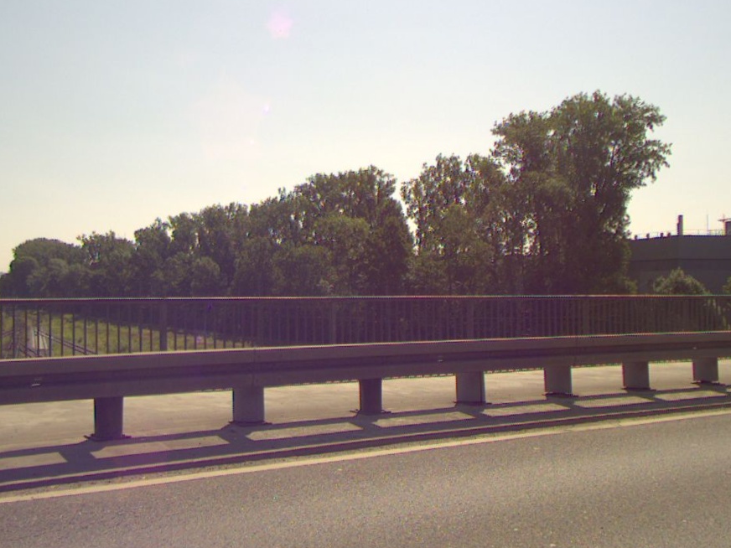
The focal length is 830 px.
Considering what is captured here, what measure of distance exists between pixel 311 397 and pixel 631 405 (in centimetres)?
333

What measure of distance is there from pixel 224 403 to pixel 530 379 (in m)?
4.02

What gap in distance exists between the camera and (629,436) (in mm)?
7565

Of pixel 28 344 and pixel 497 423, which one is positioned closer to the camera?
pixel 28 344

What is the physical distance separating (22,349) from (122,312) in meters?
6.83

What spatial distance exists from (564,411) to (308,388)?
2.57 meters

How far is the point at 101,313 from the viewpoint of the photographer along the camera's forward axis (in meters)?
9.01

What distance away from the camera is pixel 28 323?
2592 mm

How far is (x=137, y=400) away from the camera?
7.71 meters

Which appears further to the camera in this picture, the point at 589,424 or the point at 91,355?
the point at 589,424

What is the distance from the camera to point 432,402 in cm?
831

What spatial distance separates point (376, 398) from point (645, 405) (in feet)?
9.28

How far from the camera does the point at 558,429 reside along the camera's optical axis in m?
7.71

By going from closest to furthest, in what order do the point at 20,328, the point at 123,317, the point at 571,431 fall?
the point at 20,328 → the point at 571,431 → the point at 123,317

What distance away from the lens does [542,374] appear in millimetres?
9598

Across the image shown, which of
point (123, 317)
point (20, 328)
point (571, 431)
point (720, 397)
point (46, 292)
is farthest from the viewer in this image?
point (720, 397)

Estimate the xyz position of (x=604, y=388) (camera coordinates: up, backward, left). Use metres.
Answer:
(-1.22, -9.80, -2.59)

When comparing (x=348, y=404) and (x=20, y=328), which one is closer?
(x=20, y=328)

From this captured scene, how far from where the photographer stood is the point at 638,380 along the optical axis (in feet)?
34.0

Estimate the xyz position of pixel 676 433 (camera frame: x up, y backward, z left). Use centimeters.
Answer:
(-134, -782, -265)

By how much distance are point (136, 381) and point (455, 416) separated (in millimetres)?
2991

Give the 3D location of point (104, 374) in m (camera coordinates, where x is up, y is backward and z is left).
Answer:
(-0.73, -5.96, 1.96)

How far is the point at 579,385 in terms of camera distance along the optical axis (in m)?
9.69
